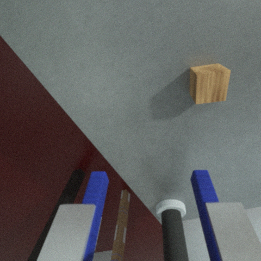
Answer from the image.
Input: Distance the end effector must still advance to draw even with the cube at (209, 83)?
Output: Looks like 0.133m.
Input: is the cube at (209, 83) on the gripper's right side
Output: yes
